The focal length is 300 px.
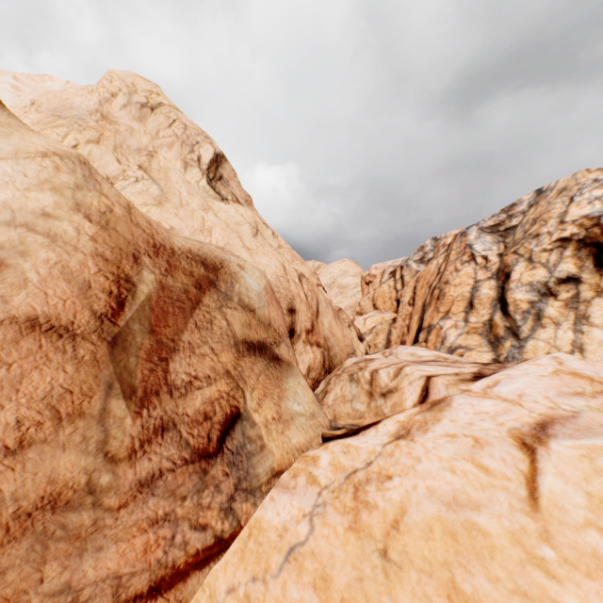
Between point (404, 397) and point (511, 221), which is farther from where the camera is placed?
point (511, 221)

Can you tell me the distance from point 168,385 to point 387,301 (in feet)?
113

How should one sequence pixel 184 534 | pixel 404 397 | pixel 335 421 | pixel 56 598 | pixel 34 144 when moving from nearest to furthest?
pixel 56 598, pixel 184 534, pixel 34 144, pixel 404 397, pixel 335 421

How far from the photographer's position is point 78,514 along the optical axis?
3.41 m

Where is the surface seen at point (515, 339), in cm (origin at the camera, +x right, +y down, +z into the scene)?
(1009, 180, 1419)

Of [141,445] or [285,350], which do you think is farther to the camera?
[285,350]

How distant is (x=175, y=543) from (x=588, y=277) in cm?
1716

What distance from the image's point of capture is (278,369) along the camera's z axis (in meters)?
7.23

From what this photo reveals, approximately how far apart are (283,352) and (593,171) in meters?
18.8

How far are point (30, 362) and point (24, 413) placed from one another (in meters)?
0.53

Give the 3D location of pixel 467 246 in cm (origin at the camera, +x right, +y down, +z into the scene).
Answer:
(1060, -351, 1922)

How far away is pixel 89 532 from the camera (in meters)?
3.48

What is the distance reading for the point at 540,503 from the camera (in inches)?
131

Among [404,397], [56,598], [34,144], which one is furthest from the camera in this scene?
[404,397]

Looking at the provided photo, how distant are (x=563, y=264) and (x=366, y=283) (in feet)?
102

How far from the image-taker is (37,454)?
10.6 feet

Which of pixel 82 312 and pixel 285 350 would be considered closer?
pixel 82 312

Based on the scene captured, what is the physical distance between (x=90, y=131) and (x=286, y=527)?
14.3 metres

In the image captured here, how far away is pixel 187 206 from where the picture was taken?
1031 cm

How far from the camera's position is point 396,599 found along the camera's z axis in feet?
10.6

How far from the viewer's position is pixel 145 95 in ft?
41.3

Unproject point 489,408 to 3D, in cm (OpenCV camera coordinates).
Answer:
(286, 163, 459)

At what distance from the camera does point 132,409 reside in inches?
151
